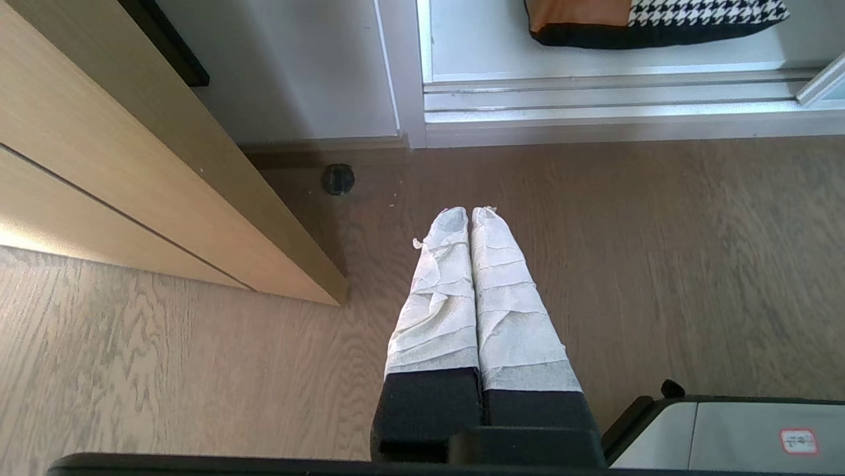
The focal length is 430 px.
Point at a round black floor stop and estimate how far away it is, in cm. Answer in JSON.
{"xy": [337, 178], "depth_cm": 82.1}
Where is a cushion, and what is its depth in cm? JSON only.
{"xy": [653, 23], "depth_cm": 72.8}
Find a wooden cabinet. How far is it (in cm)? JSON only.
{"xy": [133, 171], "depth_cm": 31.4}
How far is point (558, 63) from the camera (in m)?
0.81
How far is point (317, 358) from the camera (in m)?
0.71
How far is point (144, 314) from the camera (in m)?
0.75
